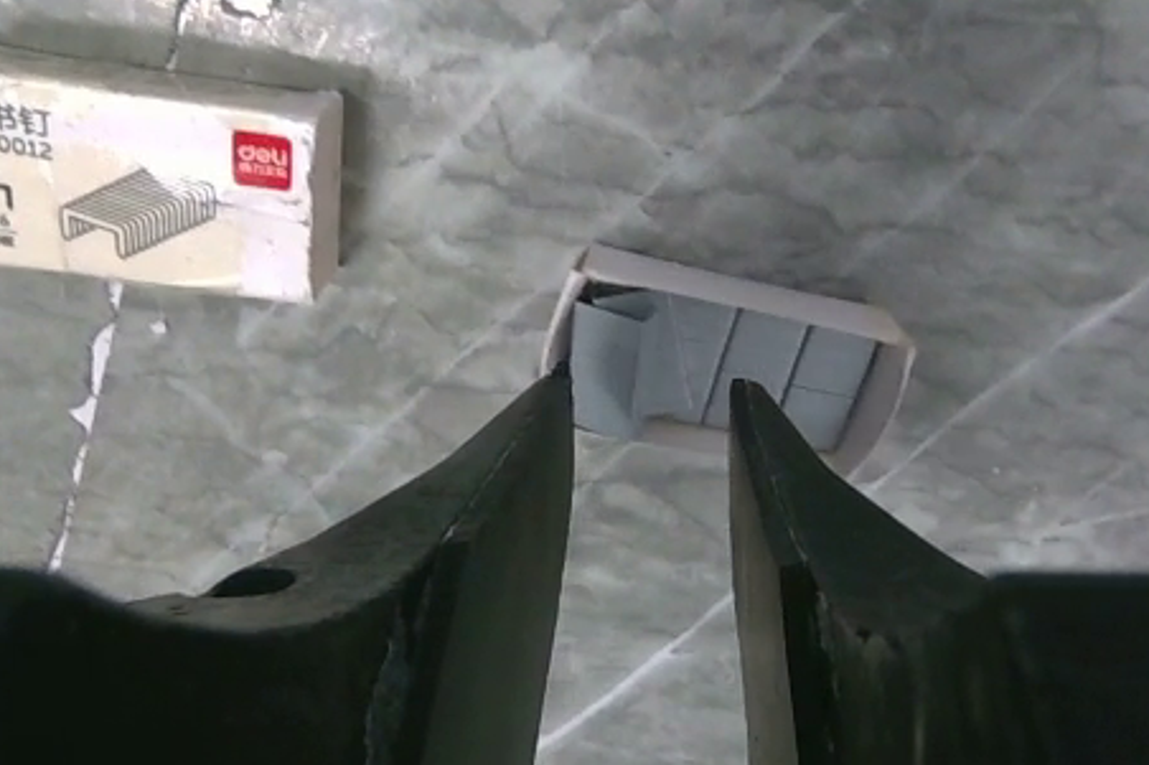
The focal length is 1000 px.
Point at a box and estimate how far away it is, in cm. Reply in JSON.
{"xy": [118, 174], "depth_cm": 14.3}
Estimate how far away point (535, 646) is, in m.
0.11
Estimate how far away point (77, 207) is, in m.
0.14
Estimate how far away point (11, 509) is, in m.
0.19
